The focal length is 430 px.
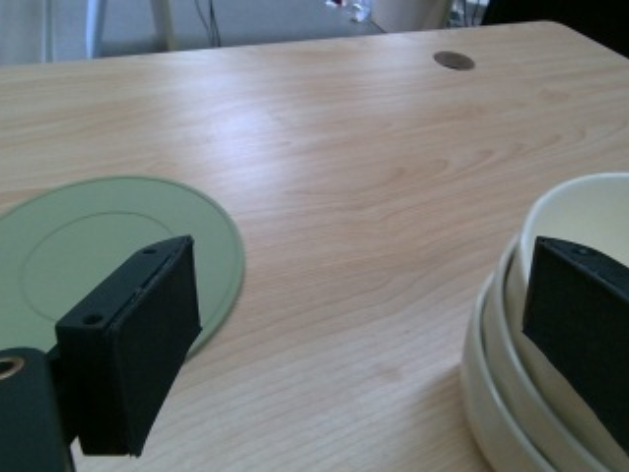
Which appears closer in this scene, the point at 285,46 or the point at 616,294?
the point at 616,294

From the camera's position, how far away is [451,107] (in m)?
0.416

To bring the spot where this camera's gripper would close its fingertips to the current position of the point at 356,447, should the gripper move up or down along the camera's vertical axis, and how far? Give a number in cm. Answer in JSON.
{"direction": "down", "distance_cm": 8.9}

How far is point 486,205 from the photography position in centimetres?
31.8

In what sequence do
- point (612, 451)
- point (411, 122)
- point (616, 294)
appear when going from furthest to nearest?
1. point (411, 122)
2. point (612, 451)
3. point (616, 294)

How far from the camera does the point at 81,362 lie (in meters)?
0.065

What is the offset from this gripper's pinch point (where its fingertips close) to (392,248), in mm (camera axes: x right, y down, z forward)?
(39, 1, 166)

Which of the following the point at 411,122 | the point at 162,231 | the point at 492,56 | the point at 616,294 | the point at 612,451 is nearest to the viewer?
the point at 616,294

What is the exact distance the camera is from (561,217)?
0.532 ft

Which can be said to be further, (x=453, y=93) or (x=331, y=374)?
(x=453, y=93)

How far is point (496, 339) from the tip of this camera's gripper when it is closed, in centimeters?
6.6

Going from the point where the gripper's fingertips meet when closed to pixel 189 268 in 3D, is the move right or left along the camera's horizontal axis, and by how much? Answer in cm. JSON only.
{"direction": "left", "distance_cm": 3.9}

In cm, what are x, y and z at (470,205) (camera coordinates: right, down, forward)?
(11.7, -2.3, 31.6)

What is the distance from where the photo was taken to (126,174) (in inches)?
11.93

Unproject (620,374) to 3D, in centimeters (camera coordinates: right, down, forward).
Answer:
(5.1, 2.3, 7.0)

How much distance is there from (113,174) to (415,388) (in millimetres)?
247

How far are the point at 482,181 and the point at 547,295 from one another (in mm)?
270

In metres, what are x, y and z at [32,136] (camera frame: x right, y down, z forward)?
(-0.215, -0.076, 0.329)

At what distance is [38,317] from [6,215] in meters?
0.086

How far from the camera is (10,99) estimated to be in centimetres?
36.1

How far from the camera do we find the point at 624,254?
0.175m

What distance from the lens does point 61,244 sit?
25.3 centimetres

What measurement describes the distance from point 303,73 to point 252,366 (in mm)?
320

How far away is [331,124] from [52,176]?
21.9 cm

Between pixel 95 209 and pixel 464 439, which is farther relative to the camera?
pixel 95 209

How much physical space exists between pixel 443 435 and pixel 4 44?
2.203m

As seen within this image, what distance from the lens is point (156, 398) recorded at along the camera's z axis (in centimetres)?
7.7
